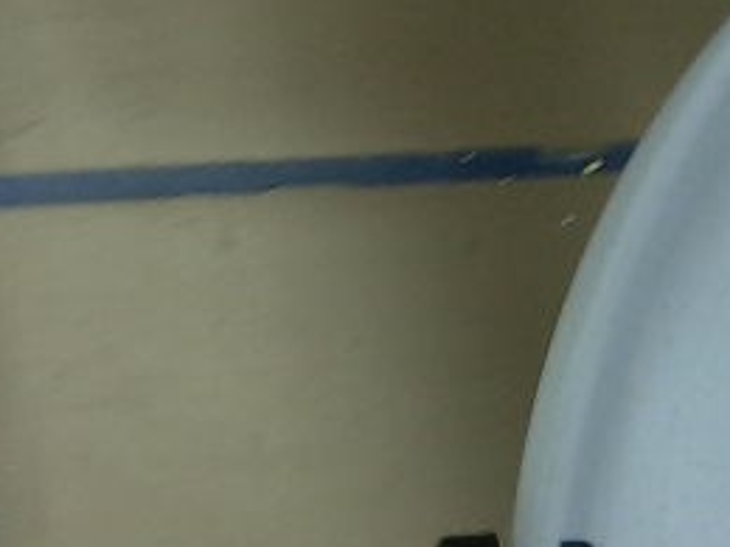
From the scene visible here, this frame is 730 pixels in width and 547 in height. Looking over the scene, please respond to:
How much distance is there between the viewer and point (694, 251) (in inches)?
7.27

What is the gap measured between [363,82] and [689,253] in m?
0.206

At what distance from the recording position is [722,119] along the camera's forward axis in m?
0.177

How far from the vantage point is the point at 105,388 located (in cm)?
41.0

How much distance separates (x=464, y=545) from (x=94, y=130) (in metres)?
0.248

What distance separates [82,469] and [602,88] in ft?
0.659

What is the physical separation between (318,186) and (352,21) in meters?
0.051

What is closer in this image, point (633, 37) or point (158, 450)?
point (633, 37)

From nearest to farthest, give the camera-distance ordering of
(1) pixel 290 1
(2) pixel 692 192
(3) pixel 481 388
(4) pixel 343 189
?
1. (2) pixel 692 192
2. (1) pixel 290 1
3. (4) pixel 343 189
4. (3) pixel 481 388

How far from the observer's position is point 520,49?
376mm

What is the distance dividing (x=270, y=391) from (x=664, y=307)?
0.803 feet

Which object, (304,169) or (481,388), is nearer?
(304,169)

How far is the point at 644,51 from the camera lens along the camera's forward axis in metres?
0.378

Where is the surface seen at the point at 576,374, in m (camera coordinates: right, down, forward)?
(0.026, 0.012, 0.158)

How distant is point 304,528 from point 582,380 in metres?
0.286

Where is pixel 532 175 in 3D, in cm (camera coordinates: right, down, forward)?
(5.0, -3.0, 39.1)

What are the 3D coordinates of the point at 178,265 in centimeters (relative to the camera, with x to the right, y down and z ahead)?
(-5.6, -0.3, 39.6)

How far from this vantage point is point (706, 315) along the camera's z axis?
18.8 cm

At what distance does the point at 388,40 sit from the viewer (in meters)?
0.373

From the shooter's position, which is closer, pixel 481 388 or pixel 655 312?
pixel 655 312

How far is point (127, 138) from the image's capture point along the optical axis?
0.379 m

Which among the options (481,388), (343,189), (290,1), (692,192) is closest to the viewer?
(692,192)

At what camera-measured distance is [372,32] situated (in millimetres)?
371
